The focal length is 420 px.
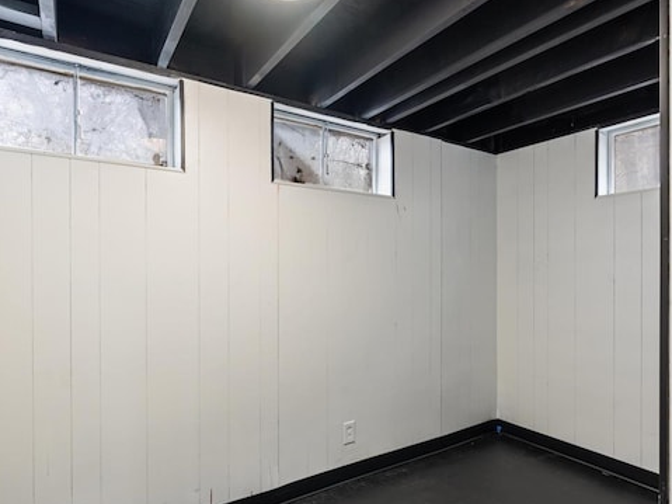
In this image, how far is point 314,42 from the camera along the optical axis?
228cm

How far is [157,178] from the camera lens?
6.71 ft

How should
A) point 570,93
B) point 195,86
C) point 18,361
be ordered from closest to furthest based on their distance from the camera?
point 18,361 → point 195,86 → point 570,93

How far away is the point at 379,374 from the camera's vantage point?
2751 mm

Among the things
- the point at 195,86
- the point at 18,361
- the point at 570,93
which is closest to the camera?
the point at 18,361

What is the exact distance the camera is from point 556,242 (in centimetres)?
307

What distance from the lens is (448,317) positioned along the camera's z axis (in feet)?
10.2

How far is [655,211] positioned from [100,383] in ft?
10.4

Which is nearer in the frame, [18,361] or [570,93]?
[18,361]

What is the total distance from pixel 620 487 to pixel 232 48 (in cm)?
341

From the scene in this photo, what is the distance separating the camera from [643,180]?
271 cm

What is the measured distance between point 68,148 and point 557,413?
3437mm

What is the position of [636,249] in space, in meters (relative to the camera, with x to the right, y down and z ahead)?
(1.88, -0.01, 2.64)

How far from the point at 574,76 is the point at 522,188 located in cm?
93

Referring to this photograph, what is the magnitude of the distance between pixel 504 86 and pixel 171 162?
6.33 feet

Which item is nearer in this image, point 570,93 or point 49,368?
point 49,368

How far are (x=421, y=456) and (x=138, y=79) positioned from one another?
9.51 ft

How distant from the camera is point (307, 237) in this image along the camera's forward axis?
250 cm

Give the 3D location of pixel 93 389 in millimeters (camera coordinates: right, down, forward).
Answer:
(-1092, 620, 1860)

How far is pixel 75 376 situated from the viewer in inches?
71.9

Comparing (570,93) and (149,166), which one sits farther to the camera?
(570,93)

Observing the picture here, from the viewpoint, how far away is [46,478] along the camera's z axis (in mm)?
1749

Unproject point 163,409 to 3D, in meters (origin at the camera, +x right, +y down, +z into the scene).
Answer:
(-0.84, 0.77, 2.01)
